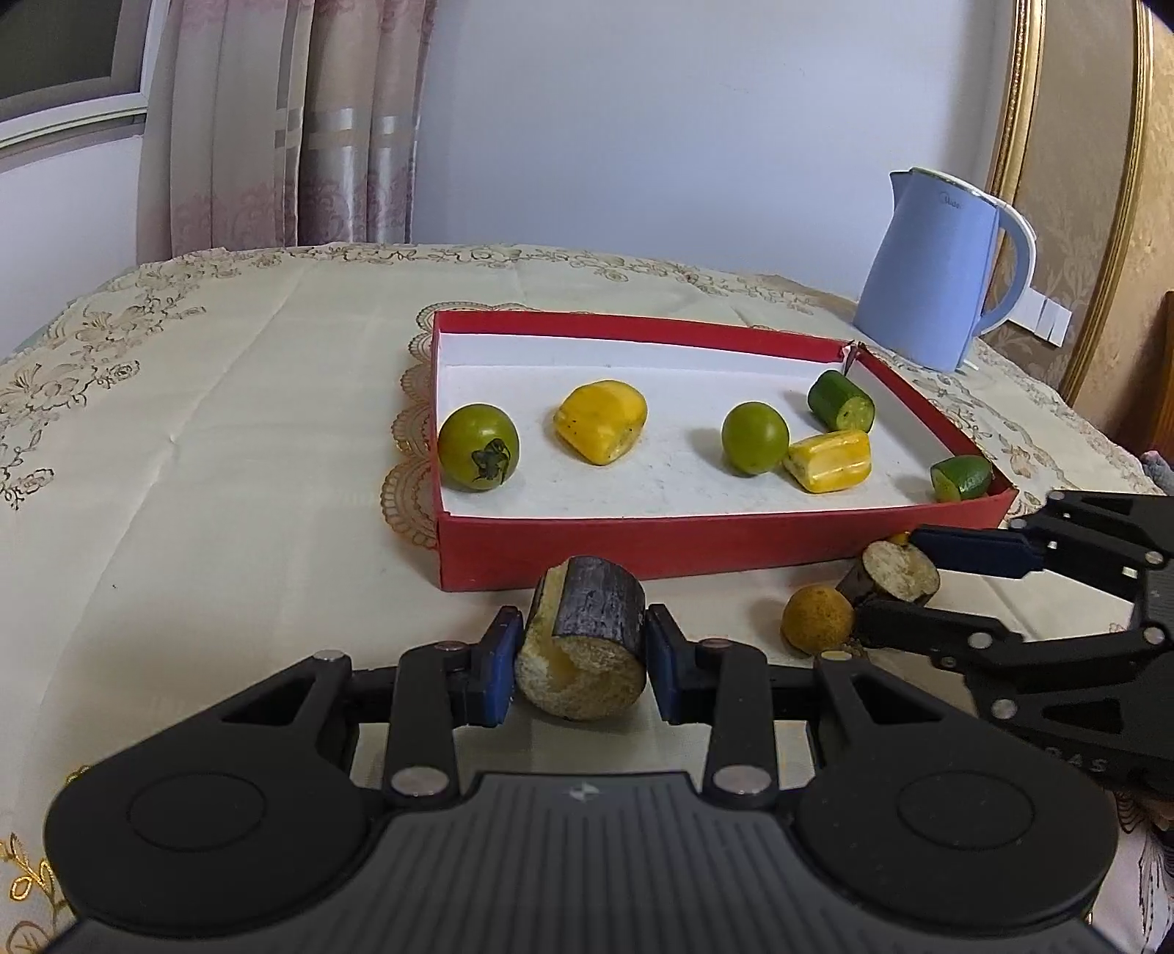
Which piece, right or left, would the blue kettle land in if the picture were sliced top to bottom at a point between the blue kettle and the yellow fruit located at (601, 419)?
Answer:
right
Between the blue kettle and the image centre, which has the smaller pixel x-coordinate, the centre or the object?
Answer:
the centre
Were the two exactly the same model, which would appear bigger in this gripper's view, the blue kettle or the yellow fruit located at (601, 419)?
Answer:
the yellow fruit
